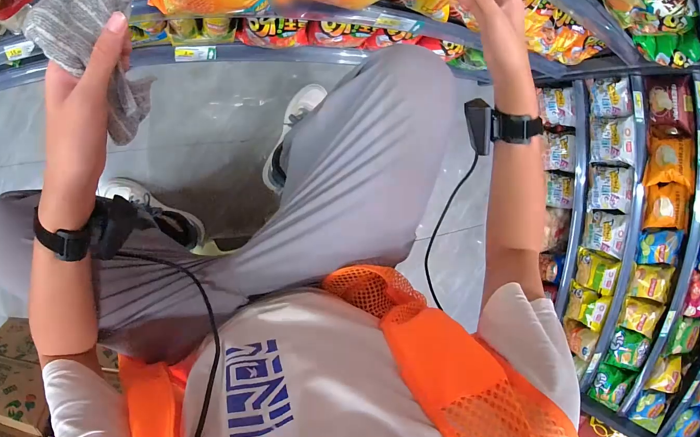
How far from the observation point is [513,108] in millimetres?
348

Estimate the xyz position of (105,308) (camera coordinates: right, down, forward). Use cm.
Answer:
(-29.8, 12.6, 30.4)

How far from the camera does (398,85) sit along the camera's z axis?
0.332 metres

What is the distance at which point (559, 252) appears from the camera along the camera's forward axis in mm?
1092

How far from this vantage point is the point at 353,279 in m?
0.440

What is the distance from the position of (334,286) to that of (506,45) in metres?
0.390

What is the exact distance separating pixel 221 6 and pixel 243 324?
0.368 m

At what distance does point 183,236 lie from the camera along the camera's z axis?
24.12 inches

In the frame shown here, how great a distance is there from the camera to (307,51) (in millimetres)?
707

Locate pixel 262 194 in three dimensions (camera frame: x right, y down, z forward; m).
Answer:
(-0.217, -0.059, 0.775)

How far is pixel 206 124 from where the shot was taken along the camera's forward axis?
683 mm

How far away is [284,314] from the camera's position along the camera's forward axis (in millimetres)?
351

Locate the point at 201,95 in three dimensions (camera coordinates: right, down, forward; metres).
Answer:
(-0.350, -0.290, 0.661)

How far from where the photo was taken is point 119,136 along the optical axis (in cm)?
22.6
